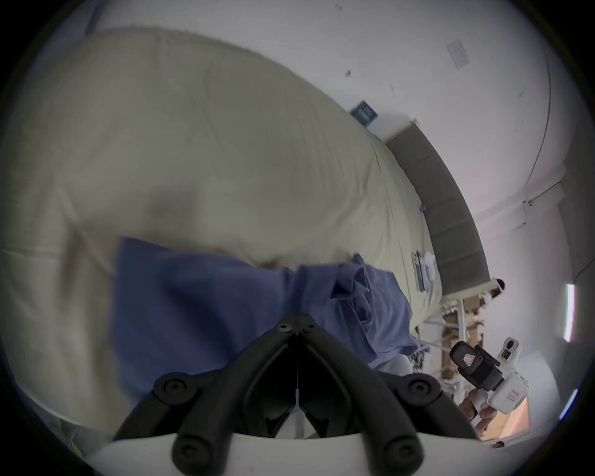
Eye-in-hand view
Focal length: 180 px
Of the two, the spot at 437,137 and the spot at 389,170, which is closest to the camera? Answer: the spot at 389,170
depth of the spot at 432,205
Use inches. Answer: about 30.2 inches
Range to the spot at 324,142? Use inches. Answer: about 12.9 inches
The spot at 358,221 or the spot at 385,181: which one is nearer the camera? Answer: the spot at 358,221
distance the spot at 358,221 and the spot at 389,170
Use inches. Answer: about 22.7 inches
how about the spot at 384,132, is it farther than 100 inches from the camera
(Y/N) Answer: N
